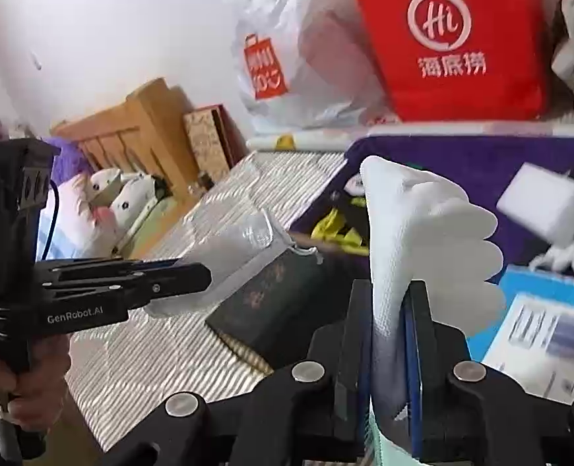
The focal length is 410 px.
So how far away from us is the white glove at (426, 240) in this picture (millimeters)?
I'd say 121 mm.
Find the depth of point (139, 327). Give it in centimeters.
Maybe 49.4 cm.
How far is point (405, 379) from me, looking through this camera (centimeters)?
About 9.8 cm from the camera.
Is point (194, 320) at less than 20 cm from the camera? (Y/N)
N
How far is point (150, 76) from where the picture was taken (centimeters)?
That's 113.5 cm.
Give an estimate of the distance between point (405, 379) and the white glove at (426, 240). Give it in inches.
Roughly 1.8 in.
